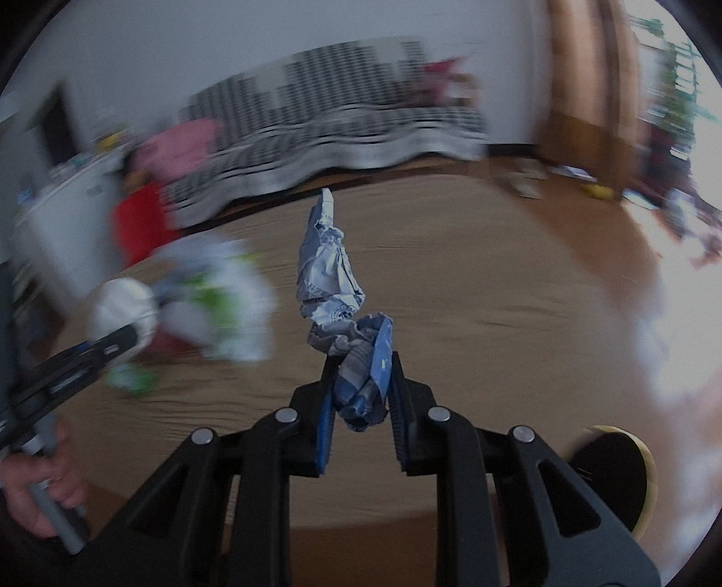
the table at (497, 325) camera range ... 24.3 centimeters.
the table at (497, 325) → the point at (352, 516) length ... 21.0 centimeters.
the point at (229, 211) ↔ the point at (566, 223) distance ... 152.0 centimeters.
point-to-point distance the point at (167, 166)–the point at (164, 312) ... 117.8 centimeters.
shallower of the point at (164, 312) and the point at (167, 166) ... The point at (164, 312).
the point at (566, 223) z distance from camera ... 102.5 centimeters.
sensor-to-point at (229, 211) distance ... 100.6 centimeters.
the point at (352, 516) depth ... 15.2 centimeters.
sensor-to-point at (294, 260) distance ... 38.2 centimeters.
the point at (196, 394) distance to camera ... 24.8 centimeters.
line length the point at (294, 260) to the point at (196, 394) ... 22.4 centimeters.
